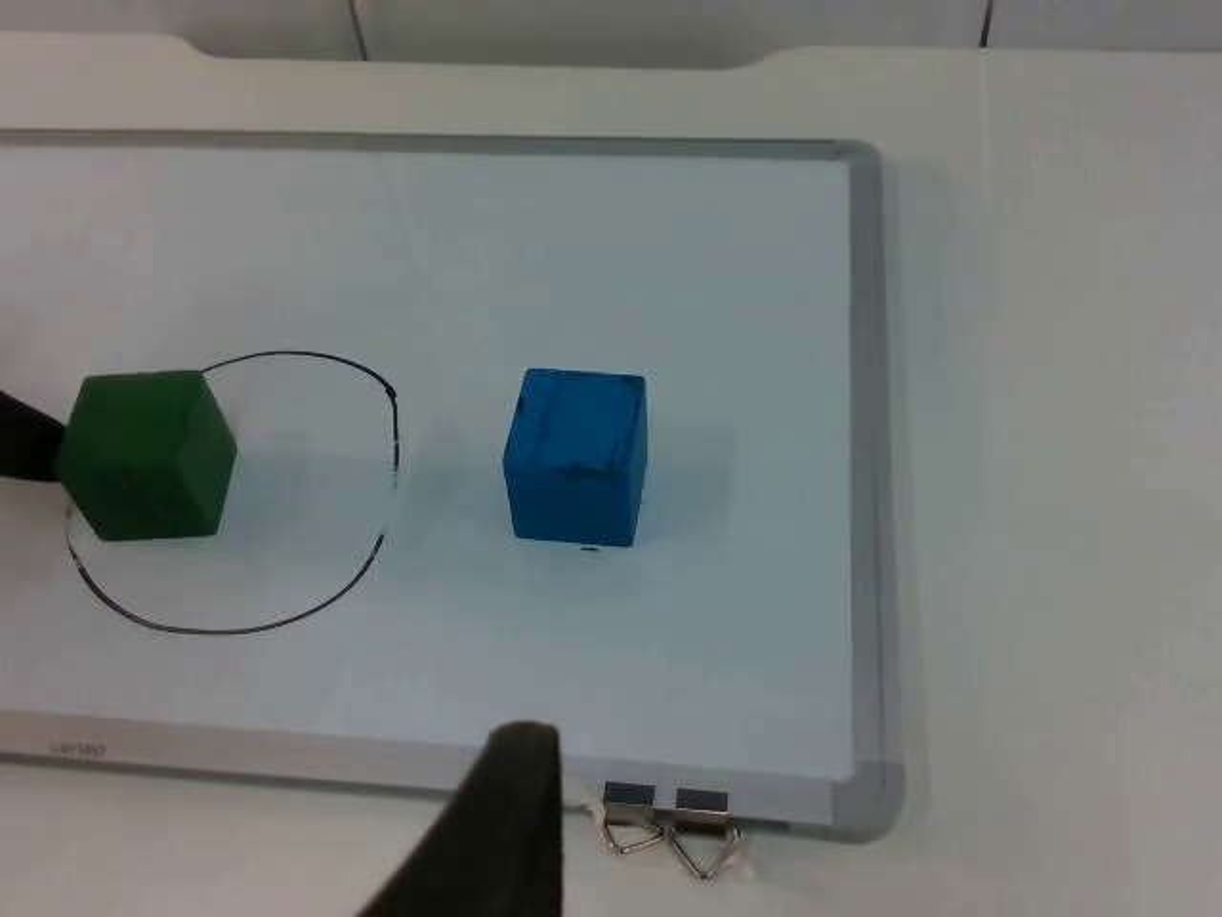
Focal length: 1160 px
### Would the blue cube at (579, 438) make it through a 3.3 cm-wide passage?
Nope

### Would a 10 cm slot accommodate the green cube at (146, 457) widthwise?
Yep

### If I drew a straight line from the blue cube at (579, 438) to the green cube at (146, 457), how long would it be in cm? Leave out the unit.
16.4

